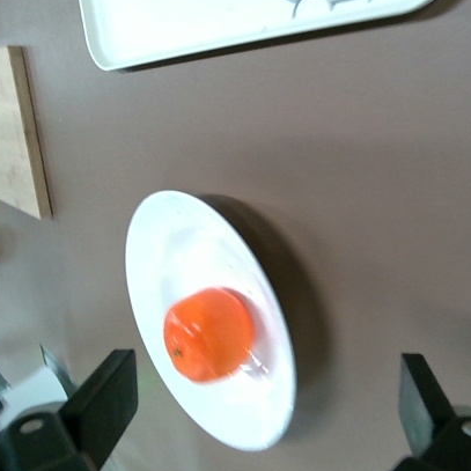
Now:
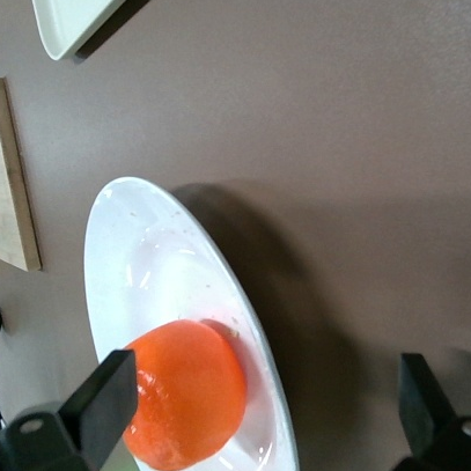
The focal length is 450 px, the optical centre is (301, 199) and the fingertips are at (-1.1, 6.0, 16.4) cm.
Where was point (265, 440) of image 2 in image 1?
[269, 364]
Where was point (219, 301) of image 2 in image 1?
[239, 278]
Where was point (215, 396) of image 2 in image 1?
[234, 338]
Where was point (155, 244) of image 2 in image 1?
[189, 232]
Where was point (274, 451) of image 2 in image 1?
[277, 373]
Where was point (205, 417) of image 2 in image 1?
[231, 350]
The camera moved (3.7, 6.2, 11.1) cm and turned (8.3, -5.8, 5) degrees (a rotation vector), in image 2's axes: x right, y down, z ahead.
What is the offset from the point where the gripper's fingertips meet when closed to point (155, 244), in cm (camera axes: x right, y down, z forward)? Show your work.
In image 1: (189, 232)
Lens distortion: small
With the camera's turn undone = (189, 232) rotated by (-8.3, 5.8, -5) degrees = (241, 305)
Parallax in x = 241 − 155 = 86 px
Pixels from centre = 241 − 301 = -60 px
Depth = (focal length × move right − pixels from centre × move ahead) ÷ parallax = (450 × 3.7 − (-60) × 11.1) ÷ 86 = (1665 − (-666)) ÷ 86 = 2331 ÷ 86 = 27.1 cm
Right of the camera = (x − centre x) × depth ÷ focal length = (155 − 301) × 27.1 ÷ 450 = -8.8 cm
Down from the camera = (y − centre y) × depth ÷ focal length = (244 − 199) × 27.1 ÷ 450 = 2.7 cm
From the fingertips = (right, down, depth) − fingertips = (-8.8, 2.7, 27.1) − (-1.1, 6.0, 16.4) = (-7.7, -3.3, 10.7) cm
Would the fingertips close on that exact spot? no
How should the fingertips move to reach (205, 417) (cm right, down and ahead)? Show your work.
In image 1: (231, 350)
Lens distortion: small
With the camera's turn undone = (231, 350) rotated by (-8.3, 5.8, -5) degrees = (291, 429)
Parallax in x = 291 − 205 = 86 px
Pixels from centre = 291 − 301 = -10 px
Depth = (focal length × move right − pixels from centre × move ahead) ÷ parallax = (450 × 3.7 − (-10) × 11.1) ÷ 86 = (1665 − (-111)) ÷ 86 = 1776 ÷ 86 = 20.7 cm
Right of the camera = (x − centre x) × depth ÷ focal length = (205 − 301) × 20.7 ÷ 450 = -4.4 cm
Down from the camera = (y − centre y) × depth ÷ focal length = (417 − 199) × 20.7 ÷ 450 = 10.0 cm
From the fingertips = (right, down, depth) − fingertips = (-4.4, 10.0, 20.7) − (-1.1, 6.0, 16.4) = (-3.3, 4.0, 4.3) cm
Would the fingertips close on that exact spot? no
